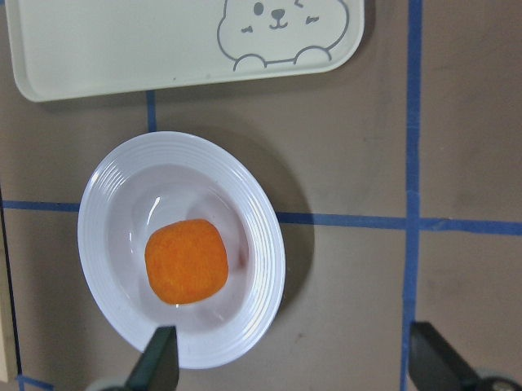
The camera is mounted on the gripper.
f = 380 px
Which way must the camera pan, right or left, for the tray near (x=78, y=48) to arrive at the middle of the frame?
Left.
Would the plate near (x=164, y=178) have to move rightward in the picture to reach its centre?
Yes.
